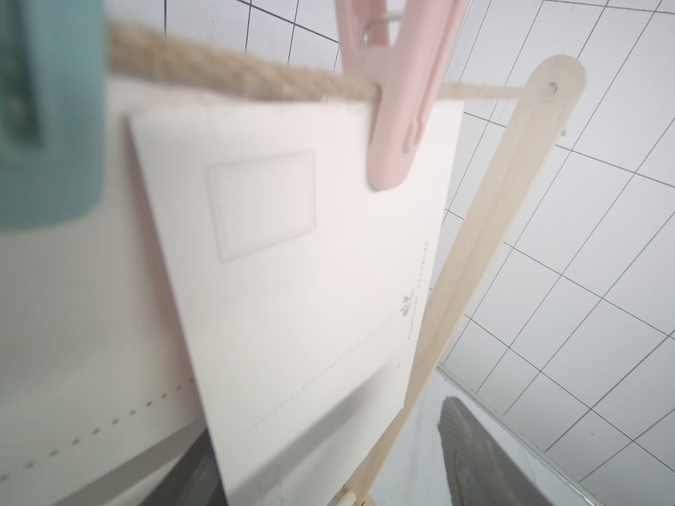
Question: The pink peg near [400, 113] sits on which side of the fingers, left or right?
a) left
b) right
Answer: b

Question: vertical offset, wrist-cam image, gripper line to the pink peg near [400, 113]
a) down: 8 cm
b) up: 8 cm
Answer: b

